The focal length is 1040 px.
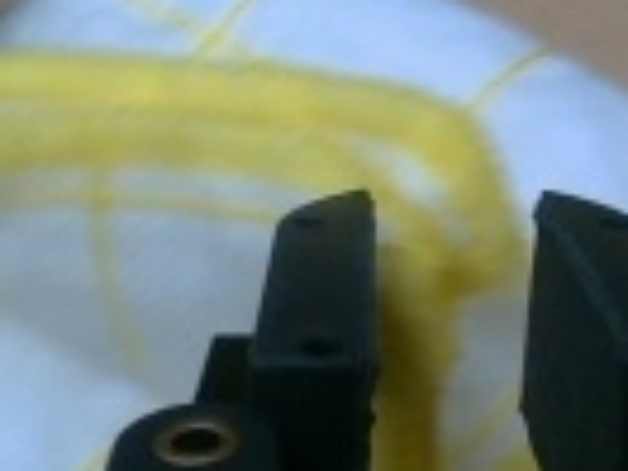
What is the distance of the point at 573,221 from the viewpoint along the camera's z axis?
0.300 feet

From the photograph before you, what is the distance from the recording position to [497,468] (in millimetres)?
135

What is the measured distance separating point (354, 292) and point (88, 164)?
0.257 ft

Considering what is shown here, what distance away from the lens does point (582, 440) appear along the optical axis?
0.262ft

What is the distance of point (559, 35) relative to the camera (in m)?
0.22

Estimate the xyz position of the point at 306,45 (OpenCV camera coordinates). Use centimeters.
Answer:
(-0.1, -3.3, 17.8)

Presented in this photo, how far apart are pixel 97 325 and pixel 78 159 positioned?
0.98 inches

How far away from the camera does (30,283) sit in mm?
161

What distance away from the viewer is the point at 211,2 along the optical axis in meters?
0.19

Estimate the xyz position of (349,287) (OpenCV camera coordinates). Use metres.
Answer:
(0.003, 0.004, 0.081)

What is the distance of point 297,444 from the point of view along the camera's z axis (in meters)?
0.07

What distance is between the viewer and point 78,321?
0.519 feet

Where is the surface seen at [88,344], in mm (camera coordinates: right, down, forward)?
(-34, 17, 159)

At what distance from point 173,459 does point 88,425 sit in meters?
0.08

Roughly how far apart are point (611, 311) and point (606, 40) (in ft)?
0.51

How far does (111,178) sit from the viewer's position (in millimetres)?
147
